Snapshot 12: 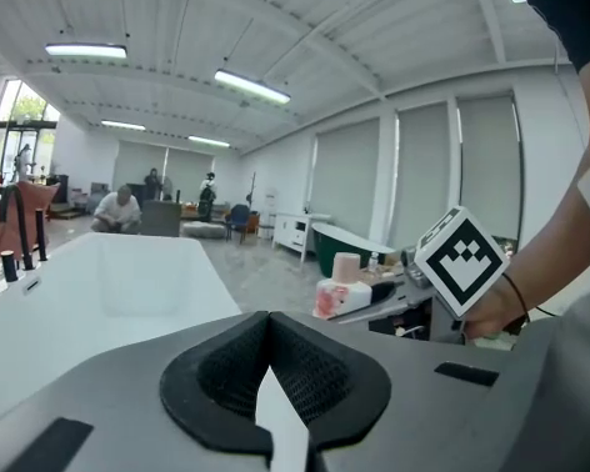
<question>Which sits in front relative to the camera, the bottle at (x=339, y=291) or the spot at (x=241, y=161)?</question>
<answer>The bottle at (x=339, y=291).</answer>
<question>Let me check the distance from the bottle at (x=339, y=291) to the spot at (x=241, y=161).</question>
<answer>6.25 m.</answer>
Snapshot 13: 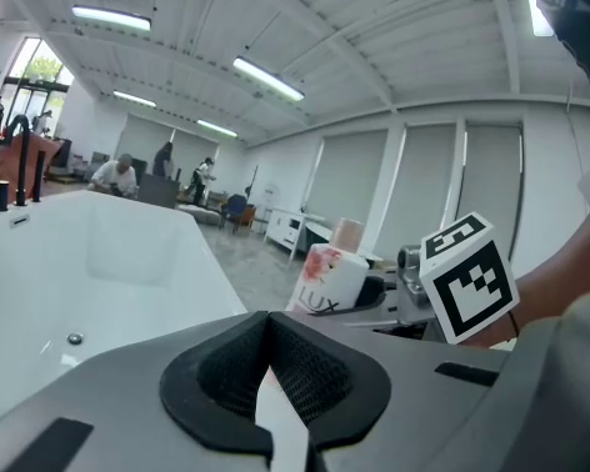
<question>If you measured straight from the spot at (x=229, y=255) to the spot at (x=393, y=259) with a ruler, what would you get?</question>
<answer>2.22 m.</answer>
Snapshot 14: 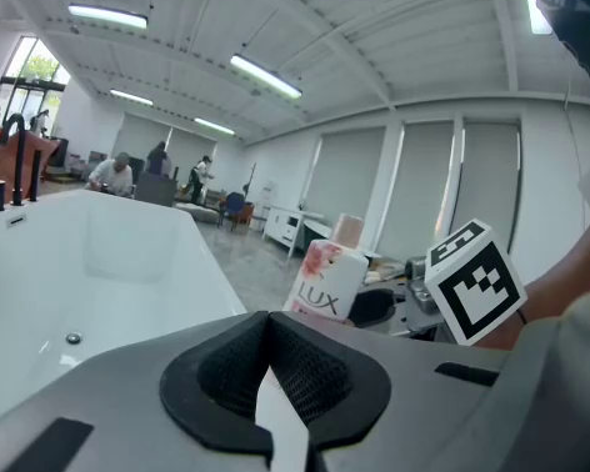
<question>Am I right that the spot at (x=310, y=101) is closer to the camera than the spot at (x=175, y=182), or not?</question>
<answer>No.</answer>
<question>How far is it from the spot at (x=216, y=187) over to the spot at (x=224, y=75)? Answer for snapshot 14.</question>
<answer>3.02 m.</answer>
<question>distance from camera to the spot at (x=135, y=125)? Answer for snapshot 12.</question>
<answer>3.15 m.</answer>
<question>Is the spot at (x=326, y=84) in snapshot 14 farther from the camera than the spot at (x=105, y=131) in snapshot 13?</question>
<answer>No.</answer>
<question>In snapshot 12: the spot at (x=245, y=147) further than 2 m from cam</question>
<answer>Yes.</answer>
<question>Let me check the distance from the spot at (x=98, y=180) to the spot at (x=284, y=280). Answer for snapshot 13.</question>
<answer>2.61 m.</answer>
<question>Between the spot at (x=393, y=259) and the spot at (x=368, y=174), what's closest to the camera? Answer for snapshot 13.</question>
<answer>The spot at (x=393, y=259).</answer>
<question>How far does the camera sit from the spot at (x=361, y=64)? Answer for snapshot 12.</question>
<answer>1.93 m.</answer>
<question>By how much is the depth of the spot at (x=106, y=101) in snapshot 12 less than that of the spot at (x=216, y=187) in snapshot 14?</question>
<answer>2.61 m.</answer>
